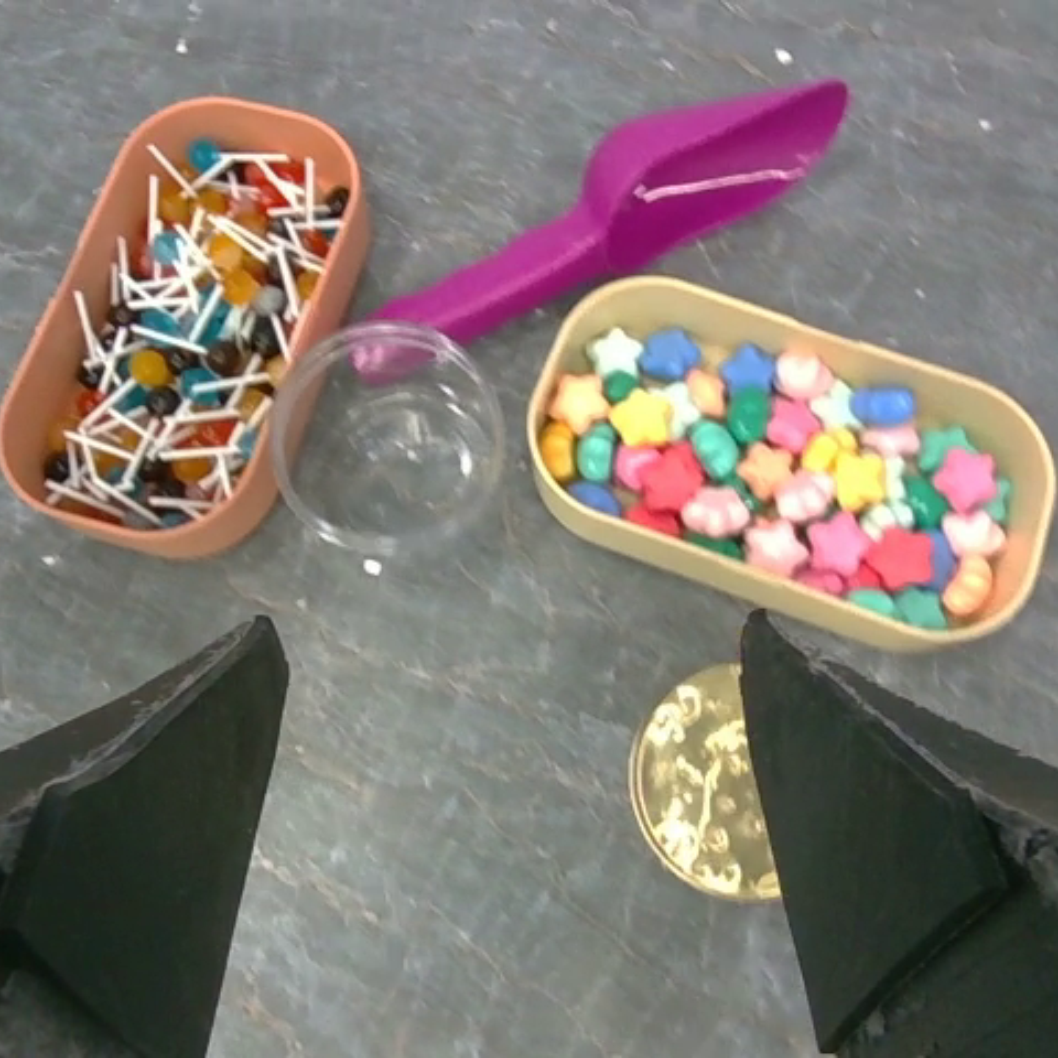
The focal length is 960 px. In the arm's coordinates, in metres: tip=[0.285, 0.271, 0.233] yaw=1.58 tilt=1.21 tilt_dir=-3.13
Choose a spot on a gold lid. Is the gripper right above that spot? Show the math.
Gold lid: pixel (691, 761)
Where the gripper would land: (520, 764)
Gap right in the image ≈ 0.061 m
Gap up in the image ≈ -0.001 m
Image right, in the arm's axes = (cos(yaw), sin(yaw)) = (cos(1.58), sin(1.58)) = (-0.009, 1.000)
Image up, in the arm's axes = (-sin(yaw), cos(yaw)) = (-1.000, -0.009)
Move = gap right × image right + gap up × image up = 0.061 × (-0.009, 1.000) + (-0.001) × (-1.000, -0.009) = (0.000, 0.061) m
Target = tip + move = (0.285, 0.271) + (0.000, 0.061) = (0.285, 0.332) m
Distance to move = √(0.000² + 0.061²) = 0.061 m
Lined up (within 0.02 m)? 0.061 ≥ 0.02, so no
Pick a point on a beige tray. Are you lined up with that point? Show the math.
Beige tray: pixel (644, 303)
Where the gripper would land: (520, 764)
Gap right in the image ≈ 0.050 m
Gap up in the image ≈ 0.175 m
Image right, in the arm's axes = (cos(yaw), sin(yaw)) = (cos(1.58), sin(1.58)) = (-0.009, 1.000)
Image up, in the arm's axes = (-sin(yaw), cos(yaw)) = (-1.000, -0.009)
Move = gap right × image right + gap up × image up = 0.050 × (-0.009, 1.000) + 0.175 × (-1.000, -0.009) = (-0.175, 0.048) m
Target = tip + move = (0.285, 0.271) + (-0.175, 0.048) = (0.110, 0.319) m
Distance to move = √((-0.175)² + 0.048²) = 0.181 m
Lined up (within 0.02 m)? 0.181 ≥ 0.02, so no
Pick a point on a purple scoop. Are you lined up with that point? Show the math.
Purple scoop: pixel (697, 164)
Where the gripper would land: (520, 764)
Gap right in the image ≈ 0.070 m
Gap up in the image ≈ 0.225 m
Image right, in the arm's axes = (cos(yaw), sin(yaw)) = (cos(1.58), sin(1.58)) = (-0.009, 1.000)
Image up, in the arm's axes = (-sin(yaw), cos(yaw)) = (-1.000, -0.009)
Move = gap right × image right + gap up × image up = 0.070 × (-0.009, 1.000) + 0.225 × (-1.000, -0.009) = (-0.226, 0.068) m
Target = tip + move = (0.285, 0.271) + (-0.226, 0.068) = (0.059, 0.339) m
Distance to move = √((-0.226)² + 0.068²) = 0.236 m
Lined up (within 0.02 m)? 0.236 ≥ 0.02, so no
